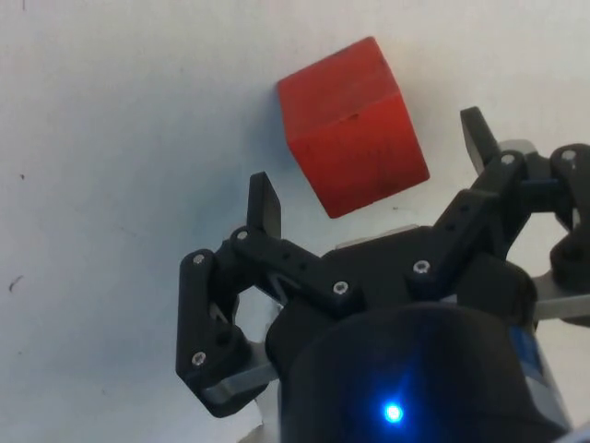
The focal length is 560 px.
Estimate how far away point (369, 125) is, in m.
0.222
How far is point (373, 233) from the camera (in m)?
0.339
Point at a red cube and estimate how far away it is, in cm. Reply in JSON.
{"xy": [351, 137], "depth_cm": 22.5}
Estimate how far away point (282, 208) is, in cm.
31.7
